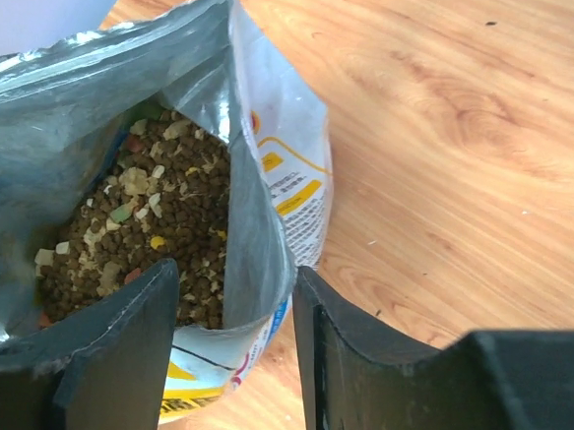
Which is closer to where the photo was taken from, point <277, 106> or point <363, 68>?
Pretty sure it's point <277, 106>.
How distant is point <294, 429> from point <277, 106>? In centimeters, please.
Somewhere around 30 centimetres.
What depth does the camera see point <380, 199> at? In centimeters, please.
Depth: 40 centimetres.
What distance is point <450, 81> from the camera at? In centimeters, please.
It's 40 centimetres away.
